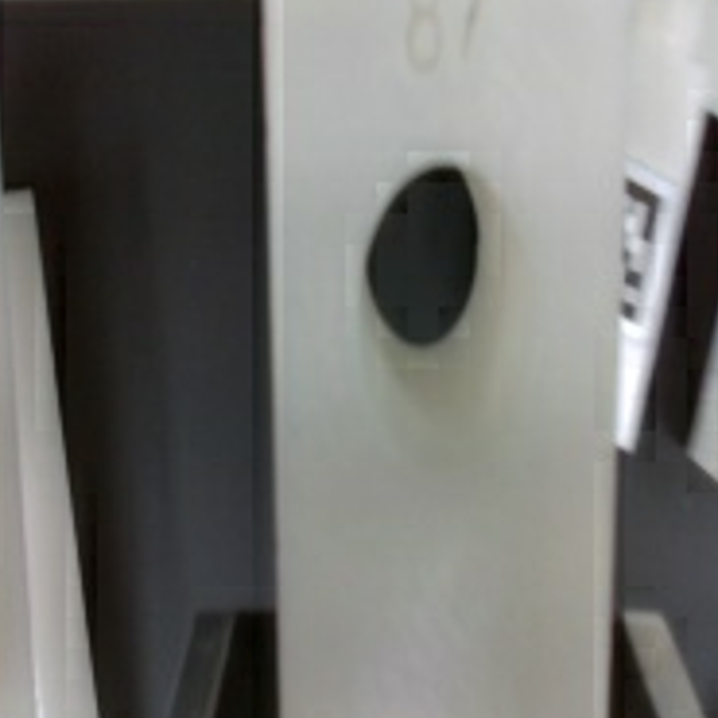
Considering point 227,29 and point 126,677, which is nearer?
point 227,29

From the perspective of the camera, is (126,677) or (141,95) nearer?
(141,95)

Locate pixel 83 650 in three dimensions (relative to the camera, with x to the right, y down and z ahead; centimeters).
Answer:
(-8.8, 5.2, 20.2)

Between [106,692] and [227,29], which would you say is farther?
[106,692]

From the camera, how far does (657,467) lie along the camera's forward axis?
0.199 metres

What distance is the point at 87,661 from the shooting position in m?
0.203

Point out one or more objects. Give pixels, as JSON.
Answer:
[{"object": "flat white chair panel", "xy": [440, 448]}]

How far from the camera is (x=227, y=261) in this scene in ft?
0.621

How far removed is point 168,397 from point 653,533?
160 mm

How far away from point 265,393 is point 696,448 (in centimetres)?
13.9

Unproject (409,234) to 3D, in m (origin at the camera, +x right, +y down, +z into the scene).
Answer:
(0.016, -0.022, 0.190)

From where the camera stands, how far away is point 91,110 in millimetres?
183

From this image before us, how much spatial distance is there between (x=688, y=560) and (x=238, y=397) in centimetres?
15.2

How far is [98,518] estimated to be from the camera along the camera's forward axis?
198mm

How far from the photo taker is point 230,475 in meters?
0.198

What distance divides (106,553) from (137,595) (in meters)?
0.012

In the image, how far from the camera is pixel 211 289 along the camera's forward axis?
0.190 meters

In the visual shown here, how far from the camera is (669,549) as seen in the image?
20.3cm
